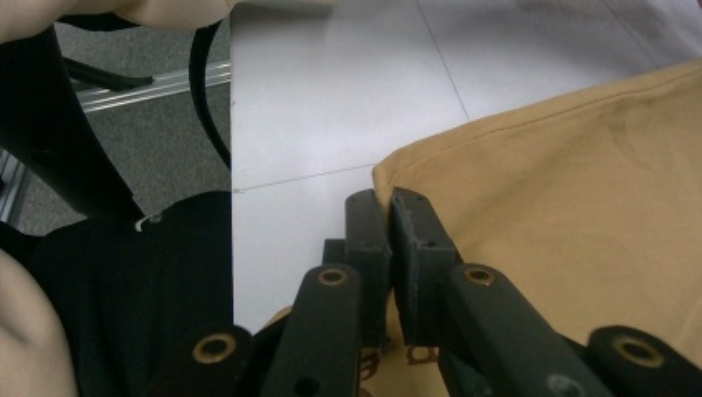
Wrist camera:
**I want to know how far the spot at pixel x=47, y=318 is from the trousers at x=580, y=182. A rough figure will do.**
28 cm.

**what is distance of the trousers at x=580, y=182 to the camera
A rough figure will do.**
14 cm.

**Estimate how far from the lens the spot at pixel x=24, y=376 is. A rough figure will do.**
17 cm.

**Find the distance between the spot at pixel x=310, y=110 and the camera. A rough figure will do.**
17 cm.

**Find the depth of the spot at pixel x=47, y=318. A rough figure will do.**
20 cm.

**Which object lies further away from the lens, the spot at pixel x=674, y=68 or the spot at pixel x=406, y=295?**
The spot at pixel x=674, y=68.

**The spot at pixel x=232, y=58 — depth? A rough figure will do.**
19 cm.

**The spot at pixel x=174, y=296 is how far from the camera? A rough figure will do.**
21 cm.

